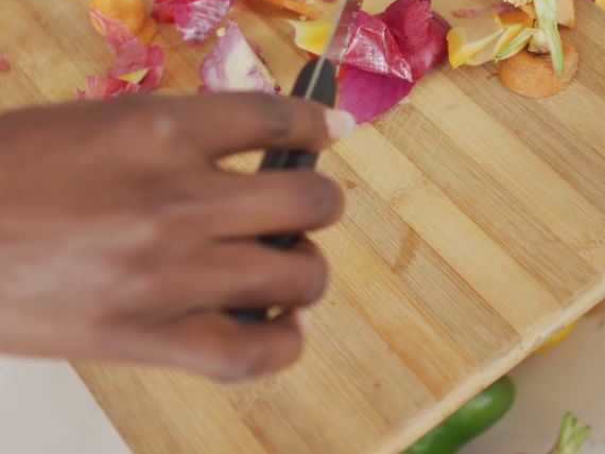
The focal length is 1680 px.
Lengthwise, the sliced carrot round seen at 538,73 comes in at around 4.2 centimeters.
The photo places the red vegetable peel on board seen at 391,54 at a depth of 87.5 centimeters.
Straight-line distance, the red vegetable peel on board seen at 391,54 to the sliced carrot round seen at 538,73: 7.8 centimeters.
